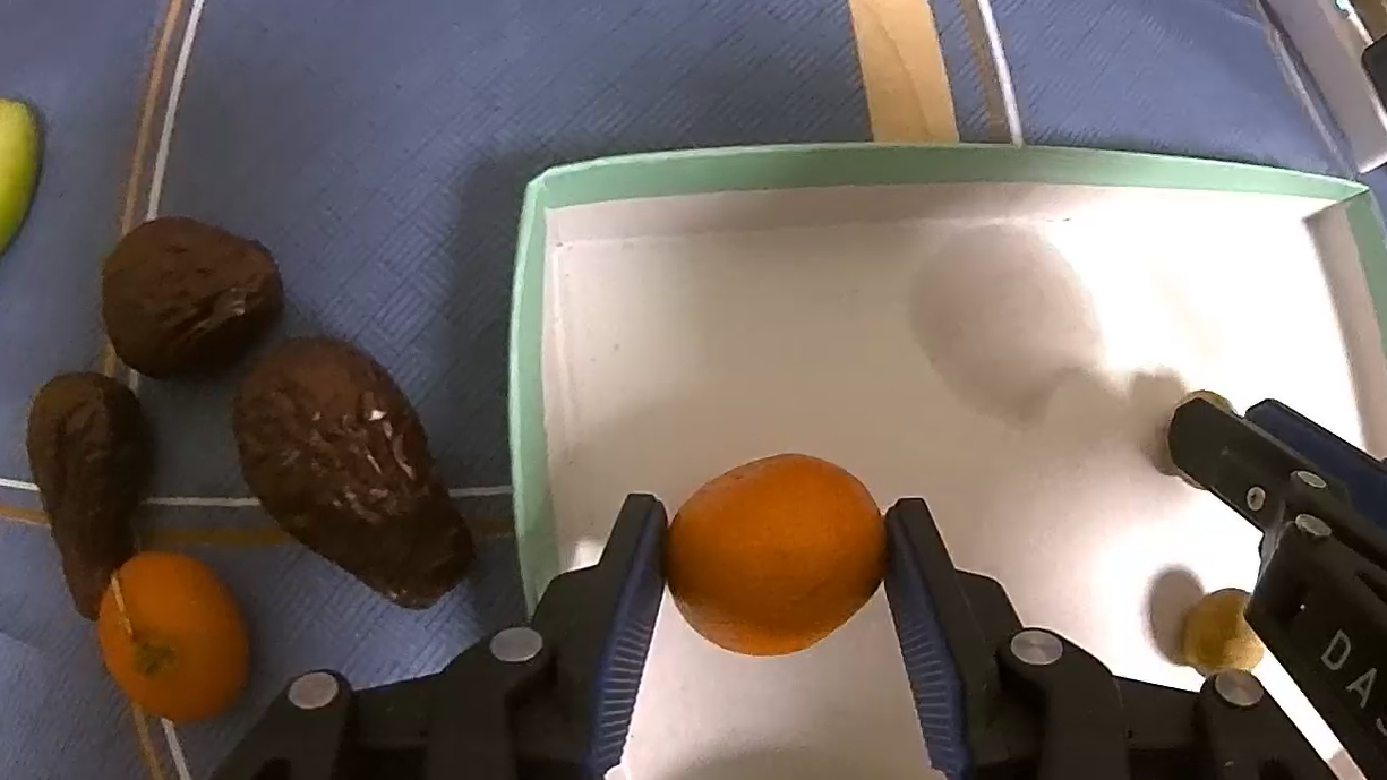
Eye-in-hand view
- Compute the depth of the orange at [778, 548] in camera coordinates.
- 103 mm
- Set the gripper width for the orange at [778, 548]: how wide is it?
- 37 mm
